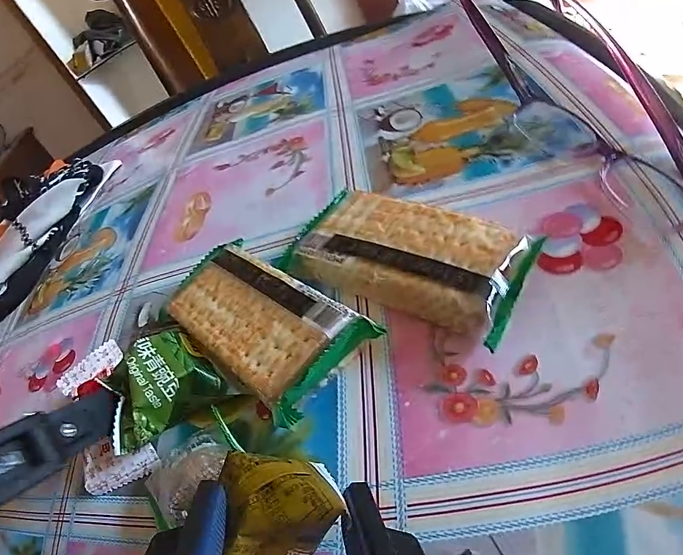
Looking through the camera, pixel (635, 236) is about 16.5 centimetres away.
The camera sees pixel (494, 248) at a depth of 16.7 centimetres.
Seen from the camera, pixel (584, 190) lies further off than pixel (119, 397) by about 2.8 centimetres.
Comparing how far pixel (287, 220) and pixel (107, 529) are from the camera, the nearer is pixel (107, 529).
